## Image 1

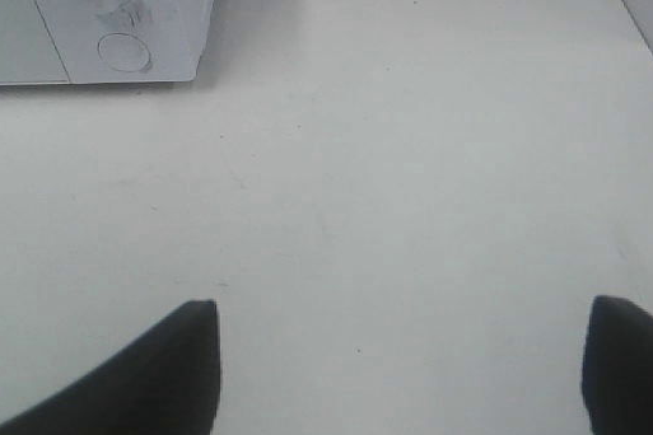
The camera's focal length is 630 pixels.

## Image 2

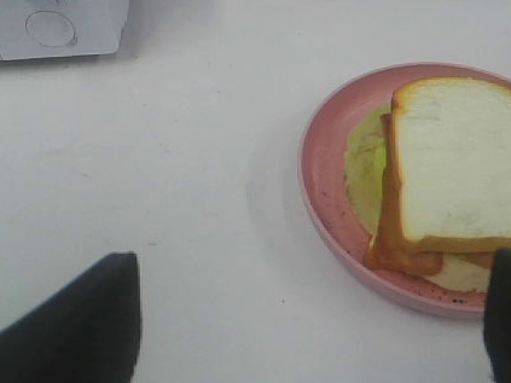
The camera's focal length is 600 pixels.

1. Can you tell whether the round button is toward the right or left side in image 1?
left
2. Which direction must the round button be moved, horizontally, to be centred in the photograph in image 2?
right
